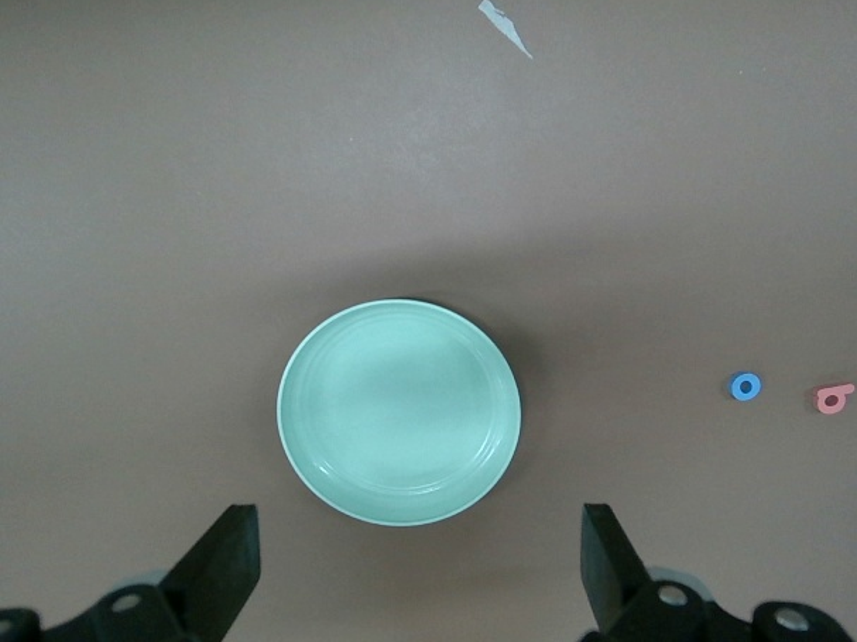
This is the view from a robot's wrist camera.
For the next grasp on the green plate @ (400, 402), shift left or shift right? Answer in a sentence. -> With the gripper as reference, the green plate sits to the left.
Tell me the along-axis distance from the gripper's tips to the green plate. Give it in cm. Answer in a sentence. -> To be level with the green plate, the gripper must still advance 30.1 cm.
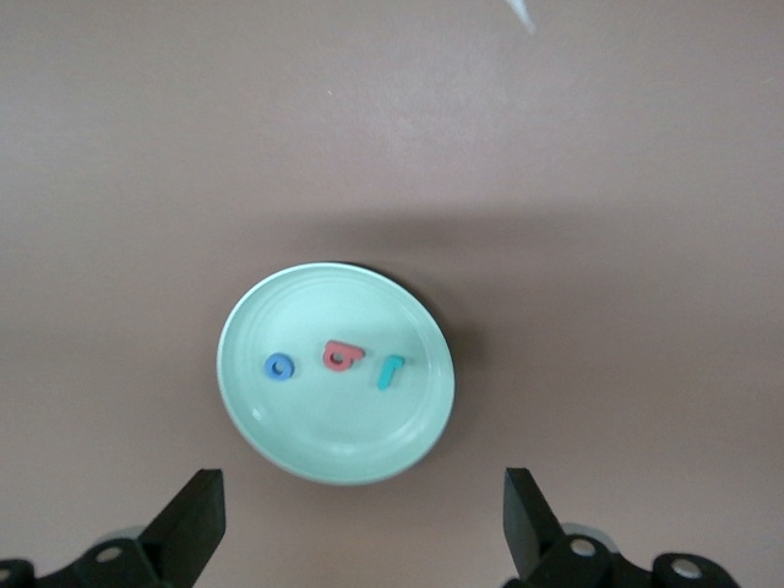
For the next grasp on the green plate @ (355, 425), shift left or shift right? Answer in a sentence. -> With the gripper as reference, the green plate sits to the left.
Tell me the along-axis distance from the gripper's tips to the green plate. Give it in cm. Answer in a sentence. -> To be level with the green plate, the gripper must still advance 25.6 cm.
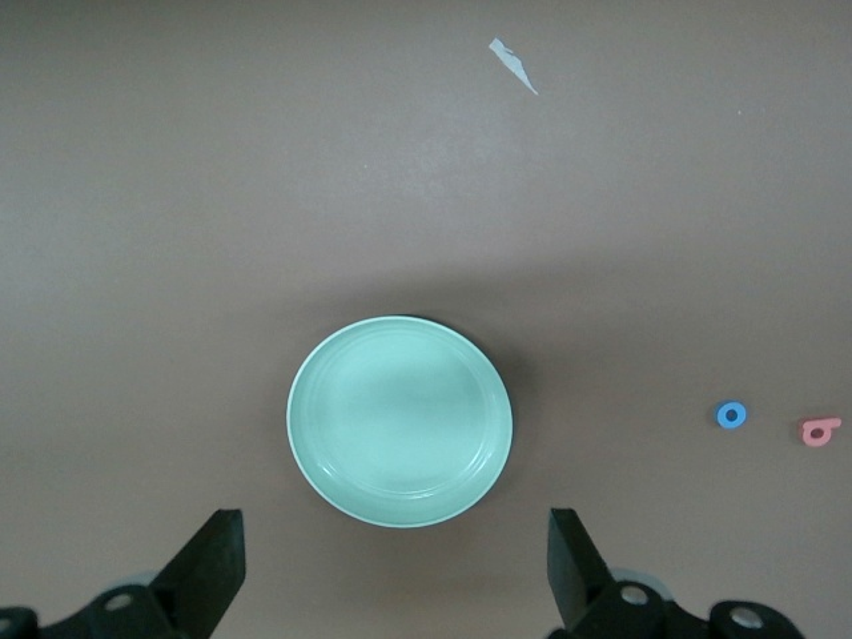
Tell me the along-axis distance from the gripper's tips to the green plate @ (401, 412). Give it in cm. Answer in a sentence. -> To be level with the green plate, the gripper must still advance 30.7 cm.
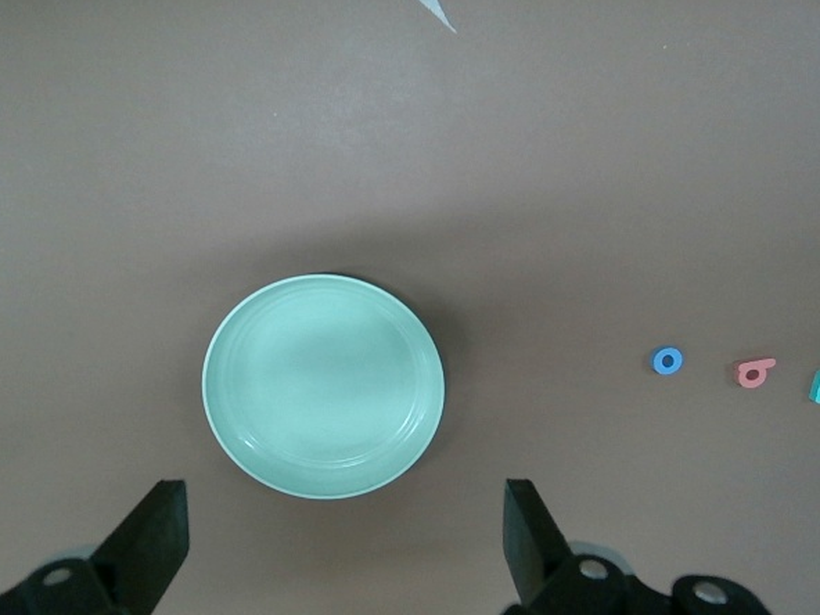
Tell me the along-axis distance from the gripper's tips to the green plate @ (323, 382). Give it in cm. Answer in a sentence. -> To be level with the green plate, the gripper must still advance 29.7 cm.
